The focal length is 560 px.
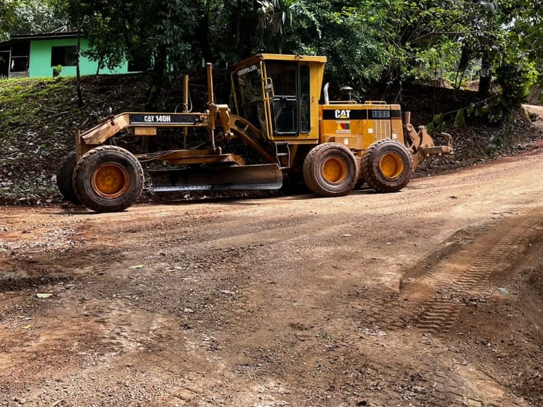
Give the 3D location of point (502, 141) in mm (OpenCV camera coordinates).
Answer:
(1985, -540, 4796)

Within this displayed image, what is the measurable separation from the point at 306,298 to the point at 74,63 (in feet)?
87.3

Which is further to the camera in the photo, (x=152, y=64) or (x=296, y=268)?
(x=152, y=64)

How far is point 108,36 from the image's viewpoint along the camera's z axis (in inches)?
594

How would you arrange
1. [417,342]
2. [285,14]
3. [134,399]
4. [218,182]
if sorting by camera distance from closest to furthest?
1. [134,399]
2. [417,342]
3. [218,182]
4. [285,14]

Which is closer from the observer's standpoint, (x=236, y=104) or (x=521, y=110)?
(x=236, y=104)

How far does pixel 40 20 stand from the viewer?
3366 centimetres

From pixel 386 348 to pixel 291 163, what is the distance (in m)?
7.89

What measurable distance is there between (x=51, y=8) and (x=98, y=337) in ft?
96.3

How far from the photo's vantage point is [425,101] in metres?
21.2

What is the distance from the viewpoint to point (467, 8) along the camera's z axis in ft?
38.8

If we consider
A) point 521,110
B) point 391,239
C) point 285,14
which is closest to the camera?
point 391,239

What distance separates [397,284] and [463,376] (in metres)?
1.56

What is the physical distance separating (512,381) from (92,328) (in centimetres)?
284

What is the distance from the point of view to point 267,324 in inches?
165

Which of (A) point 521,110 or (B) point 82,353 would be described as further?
(A) point 521,110

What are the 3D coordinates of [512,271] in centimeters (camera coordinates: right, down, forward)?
(240, 67, 566)

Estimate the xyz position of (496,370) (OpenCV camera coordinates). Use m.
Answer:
(1.50, 1.11, 3.82)

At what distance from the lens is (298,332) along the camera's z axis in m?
4.09

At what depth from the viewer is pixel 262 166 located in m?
10.8

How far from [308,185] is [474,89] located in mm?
18558

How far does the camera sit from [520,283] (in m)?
5.35

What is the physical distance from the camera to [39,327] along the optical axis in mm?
3929
